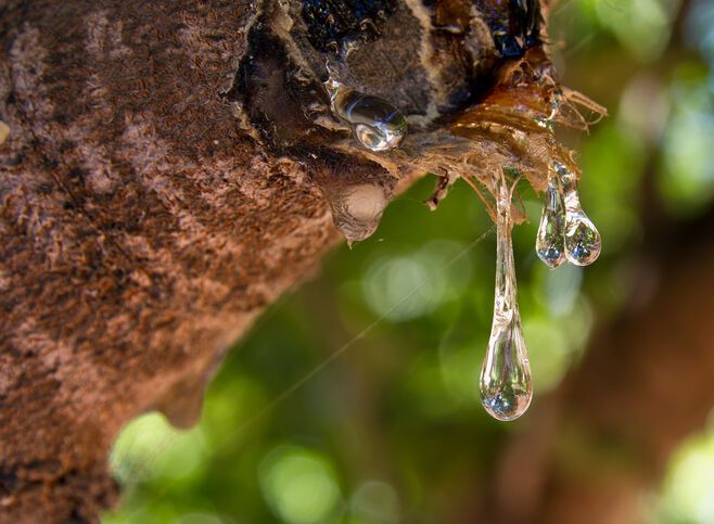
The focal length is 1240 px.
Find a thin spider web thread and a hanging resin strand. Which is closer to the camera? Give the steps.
Thin spider web thread: pixel (303, 379), depth ≈ 24.0 cm
Hanging resin strand: pixel (506, 331), depth ≈ 16.8 cm
Depths: 16.8 < 24.0
Closer to the camera: hanging resin strand
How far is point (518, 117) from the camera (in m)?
0.146
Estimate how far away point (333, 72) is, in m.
0.142
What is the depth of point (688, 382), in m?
0.307
